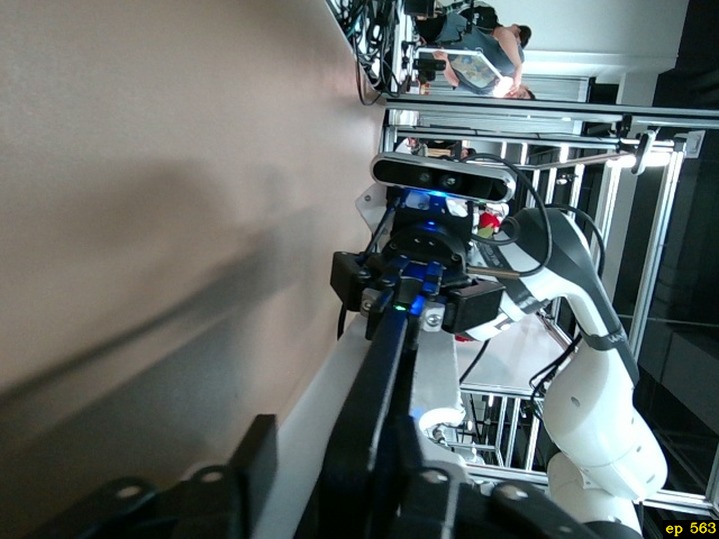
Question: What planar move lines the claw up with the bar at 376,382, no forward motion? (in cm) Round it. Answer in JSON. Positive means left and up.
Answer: {"left_cm": -2, "up_cm": 2}

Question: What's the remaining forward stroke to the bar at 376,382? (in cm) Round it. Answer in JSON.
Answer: {"value_cm": 1}

